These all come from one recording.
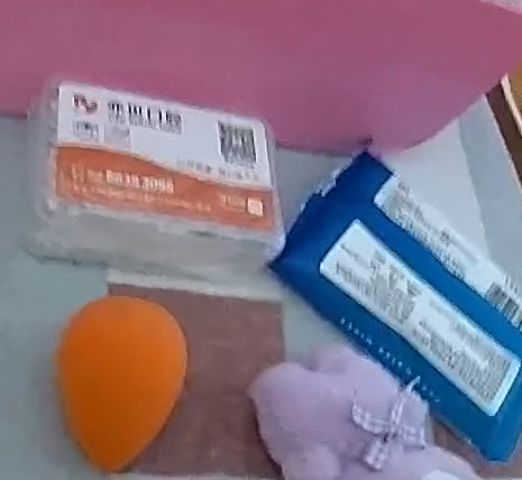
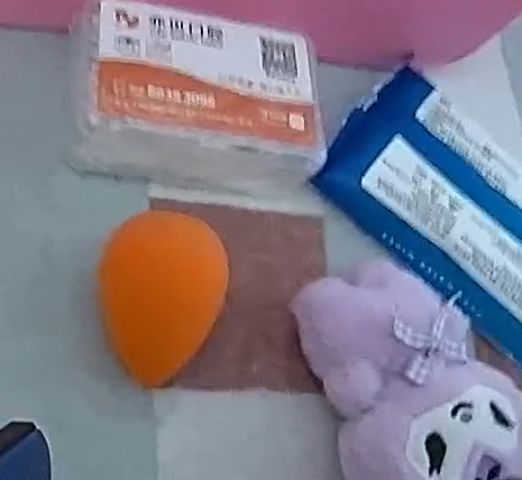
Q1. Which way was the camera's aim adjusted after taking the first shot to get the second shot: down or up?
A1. Down.

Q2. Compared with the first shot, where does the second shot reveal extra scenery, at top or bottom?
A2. Bottom.

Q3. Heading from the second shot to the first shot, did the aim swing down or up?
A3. Up.

